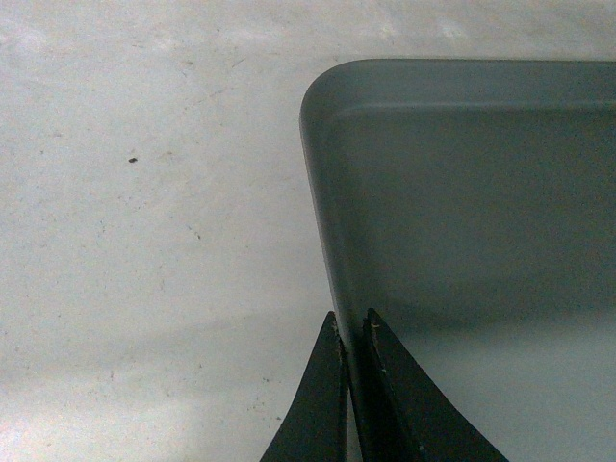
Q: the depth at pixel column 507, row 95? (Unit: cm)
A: Approx. 16.4 cm.
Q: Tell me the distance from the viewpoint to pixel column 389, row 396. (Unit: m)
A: Approx. 0.074 m.
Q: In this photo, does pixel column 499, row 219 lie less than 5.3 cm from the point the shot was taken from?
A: No.
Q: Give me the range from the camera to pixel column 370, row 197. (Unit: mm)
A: Approx. 126 mm.
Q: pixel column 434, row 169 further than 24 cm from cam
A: No.
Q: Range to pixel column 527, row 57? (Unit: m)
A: Approx. 0.206 m.
